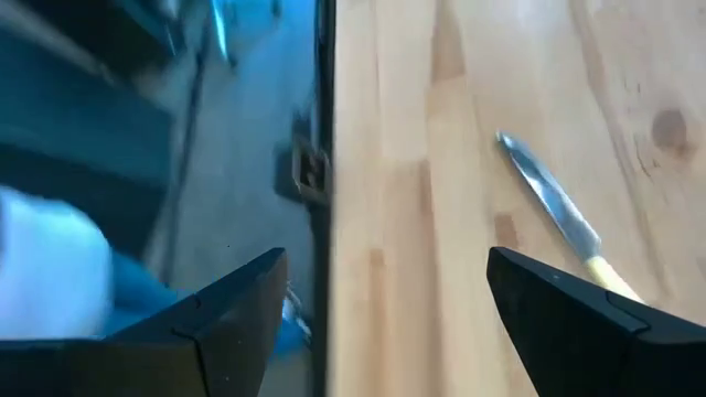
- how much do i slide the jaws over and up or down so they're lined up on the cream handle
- Roughly 14.0 cm to the right and 6.4 cm down.
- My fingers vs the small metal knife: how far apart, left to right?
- 13.2 cm to the right, more or less.
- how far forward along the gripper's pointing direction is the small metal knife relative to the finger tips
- It's 10.9 cm.
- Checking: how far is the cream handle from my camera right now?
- I'd estimate 21.4 cm.
